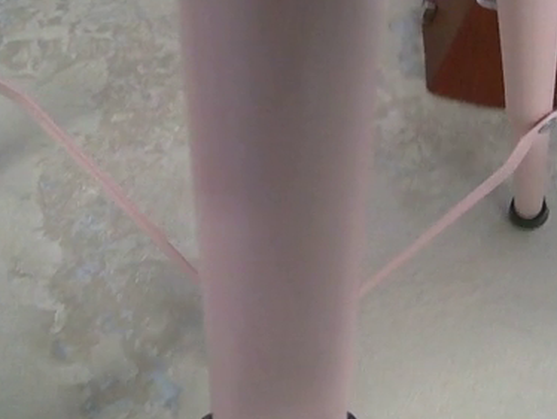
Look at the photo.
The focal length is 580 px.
Need depth of the spot at pixel (484, 18) from the camera.
(1) 319 millimeters (2) 165 millimeters
(1) 319 millimeters
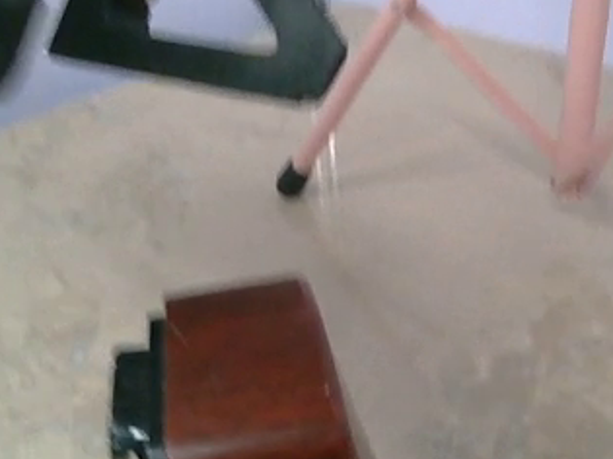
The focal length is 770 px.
Need depth of the spot at pixel (425, 156) from the camera.
(1) 359 millimeters (2) 882 millimeters (3) 563 millimeters (4) 1383 millimeters
(3) 563 millimeters
